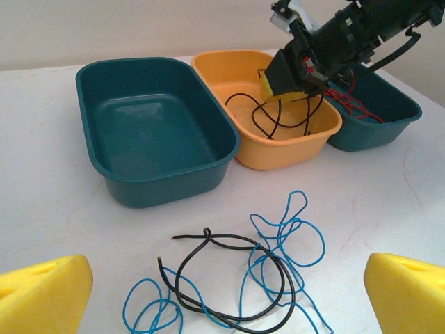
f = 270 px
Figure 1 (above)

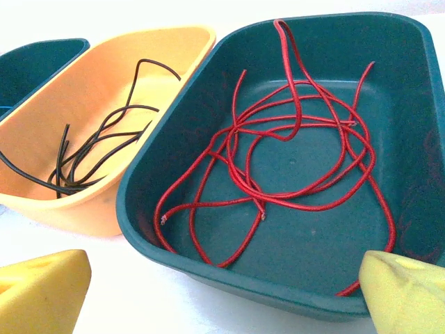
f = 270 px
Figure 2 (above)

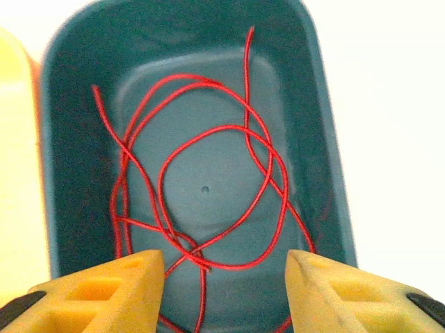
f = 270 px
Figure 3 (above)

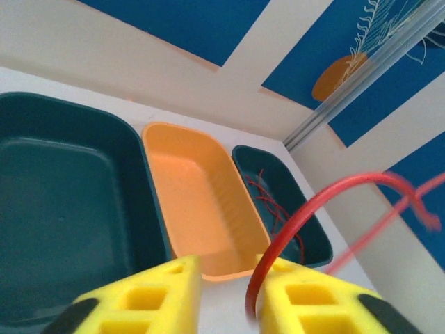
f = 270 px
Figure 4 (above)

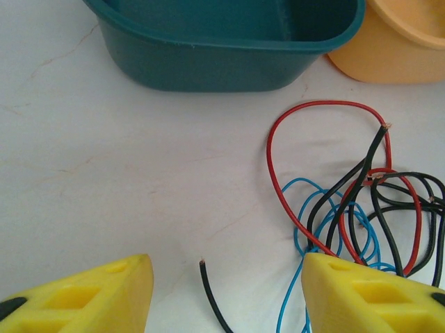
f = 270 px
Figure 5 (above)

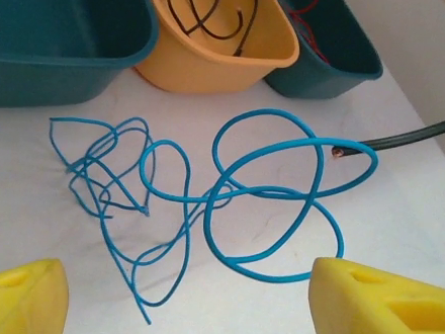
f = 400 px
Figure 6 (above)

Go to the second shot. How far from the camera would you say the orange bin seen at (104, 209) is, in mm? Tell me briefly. Roughly 175 mm.
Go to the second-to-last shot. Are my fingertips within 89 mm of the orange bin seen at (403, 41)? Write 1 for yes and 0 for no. 0
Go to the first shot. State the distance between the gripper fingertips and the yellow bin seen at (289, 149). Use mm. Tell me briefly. Around 269 mm to the yellow bin seen at (289, 149).
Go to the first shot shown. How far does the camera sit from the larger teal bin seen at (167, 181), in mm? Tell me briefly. 270 mm, roughly.
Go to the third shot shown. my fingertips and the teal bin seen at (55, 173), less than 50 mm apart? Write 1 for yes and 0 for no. 0
